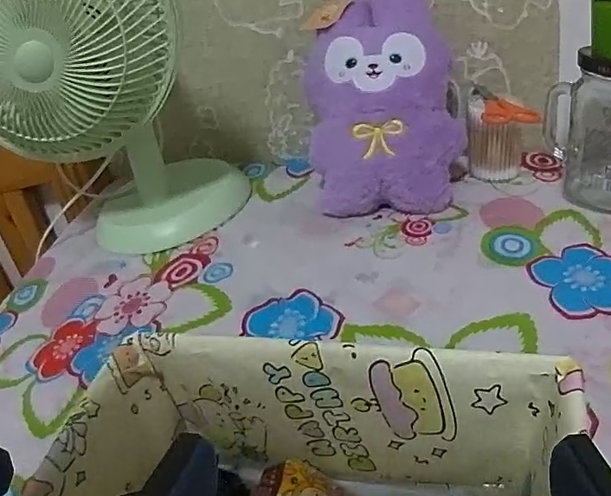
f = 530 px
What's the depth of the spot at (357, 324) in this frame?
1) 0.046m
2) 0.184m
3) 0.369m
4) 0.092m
3
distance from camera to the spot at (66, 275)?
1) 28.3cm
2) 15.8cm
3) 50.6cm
3
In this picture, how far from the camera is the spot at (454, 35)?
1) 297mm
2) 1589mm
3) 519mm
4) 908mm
3
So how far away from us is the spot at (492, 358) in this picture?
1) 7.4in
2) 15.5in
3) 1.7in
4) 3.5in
1
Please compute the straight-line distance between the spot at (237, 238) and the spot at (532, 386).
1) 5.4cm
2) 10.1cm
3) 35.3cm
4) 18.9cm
3
